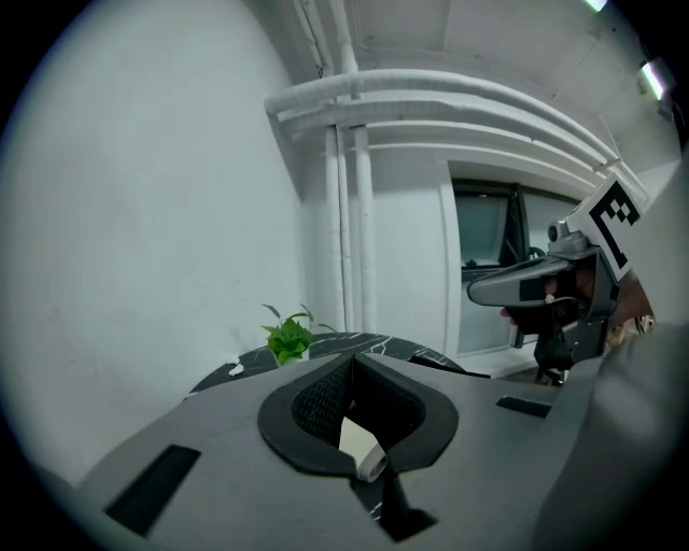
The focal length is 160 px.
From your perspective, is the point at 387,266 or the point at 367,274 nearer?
the point at 367,274

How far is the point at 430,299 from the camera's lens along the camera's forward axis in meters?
1.05

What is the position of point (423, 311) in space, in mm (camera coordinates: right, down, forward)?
(541, 250, 1067)

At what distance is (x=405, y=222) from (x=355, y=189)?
0.40 metres

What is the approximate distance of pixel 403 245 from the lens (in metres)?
1.05

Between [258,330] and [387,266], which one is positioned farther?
[387,266]

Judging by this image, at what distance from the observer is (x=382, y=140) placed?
3.283 ft

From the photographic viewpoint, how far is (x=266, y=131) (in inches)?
26.88

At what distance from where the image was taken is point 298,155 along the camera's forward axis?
1070 mm

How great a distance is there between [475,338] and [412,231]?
4.130 feet

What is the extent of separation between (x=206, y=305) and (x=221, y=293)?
7.5cm

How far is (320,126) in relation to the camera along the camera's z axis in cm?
83.4

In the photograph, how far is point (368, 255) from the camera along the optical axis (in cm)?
89.6

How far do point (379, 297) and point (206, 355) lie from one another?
973 mm

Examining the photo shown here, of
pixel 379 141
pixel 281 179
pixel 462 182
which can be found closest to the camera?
pixel 281 179

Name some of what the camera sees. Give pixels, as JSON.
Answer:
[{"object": "cylinder", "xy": [362, 448]}]

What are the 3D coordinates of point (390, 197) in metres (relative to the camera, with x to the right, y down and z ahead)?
(0.303, -0.544, 1.043)

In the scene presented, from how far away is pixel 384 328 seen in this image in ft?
3.61
